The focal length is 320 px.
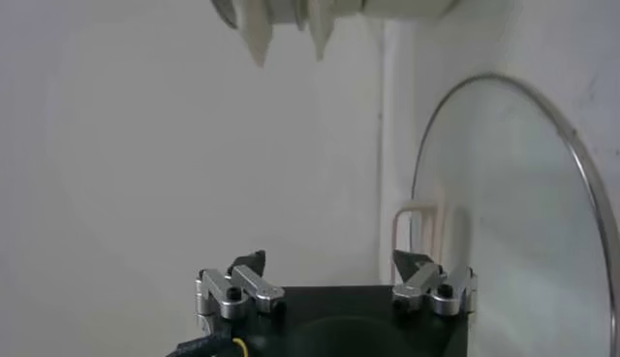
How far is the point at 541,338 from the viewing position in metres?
0.191

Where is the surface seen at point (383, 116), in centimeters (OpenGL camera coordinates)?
(13.4, 12.3, -60.8)

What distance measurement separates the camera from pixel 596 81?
0.506ft

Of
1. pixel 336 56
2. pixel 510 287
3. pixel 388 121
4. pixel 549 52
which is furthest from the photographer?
pixel 336 56

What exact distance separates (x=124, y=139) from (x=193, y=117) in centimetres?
15.0

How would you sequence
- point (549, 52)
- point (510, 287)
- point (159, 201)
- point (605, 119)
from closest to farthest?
1. point (605, 119)
2. point (549, 52)
3. point (510, 287)
4. point (159, 201)

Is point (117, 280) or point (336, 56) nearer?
point (336, 56)

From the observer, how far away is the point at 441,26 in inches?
13.10

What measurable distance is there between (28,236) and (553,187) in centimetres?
89.8

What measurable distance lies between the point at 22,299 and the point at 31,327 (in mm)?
72

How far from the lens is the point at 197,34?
24.44 inches

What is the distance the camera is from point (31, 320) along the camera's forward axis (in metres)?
0.717

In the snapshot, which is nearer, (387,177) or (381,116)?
(387,177)

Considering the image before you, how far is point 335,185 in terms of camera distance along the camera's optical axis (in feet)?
2.136

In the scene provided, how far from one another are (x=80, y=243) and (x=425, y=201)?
718 millimetres

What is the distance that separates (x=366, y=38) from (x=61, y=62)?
23.70 inches

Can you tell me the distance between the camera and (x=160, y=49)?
622 millimetres

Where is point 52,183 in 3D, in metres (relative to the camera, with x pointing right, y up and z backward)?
(-0.539, -0.005, -0.652)

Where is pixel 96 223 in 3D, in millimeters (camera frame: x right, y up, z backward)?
(-467, -90, -679)

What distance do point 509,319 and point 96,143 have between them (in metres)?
0.742

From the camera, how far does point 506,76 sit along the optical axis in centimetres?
22.3

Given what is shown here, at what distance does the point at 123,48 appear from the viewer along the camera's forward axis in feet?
2.033

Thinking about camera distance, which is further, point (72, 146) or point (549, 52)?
point (72, 146)
